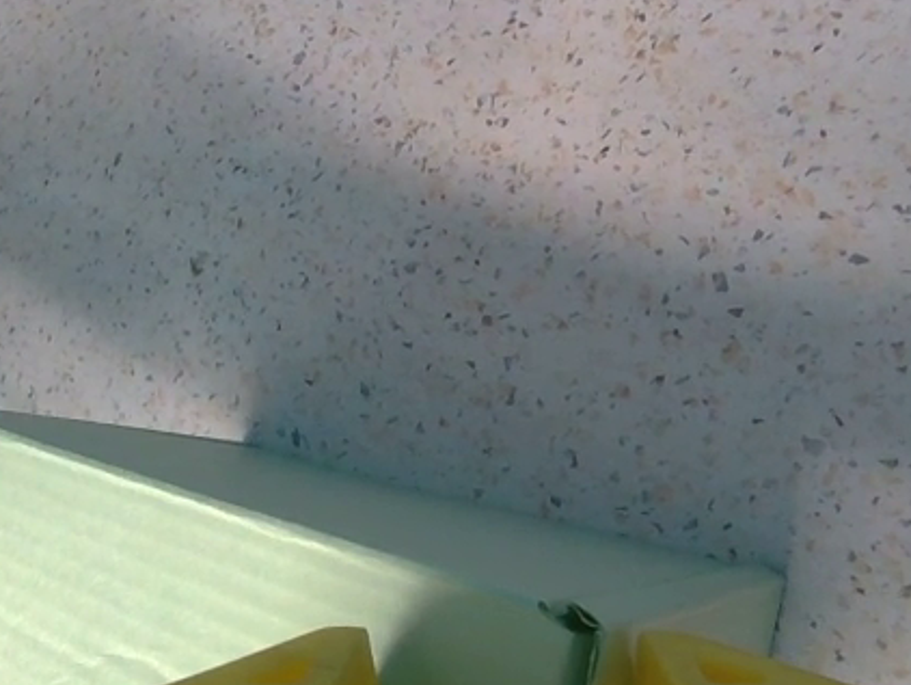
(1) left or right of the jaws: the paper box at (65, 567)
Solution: left
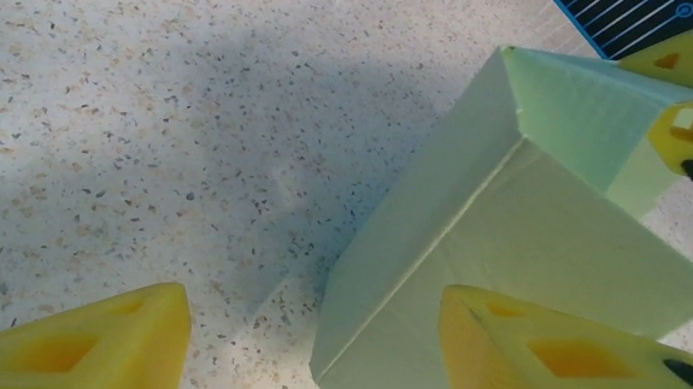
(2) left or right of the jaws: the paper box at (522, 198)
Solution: right
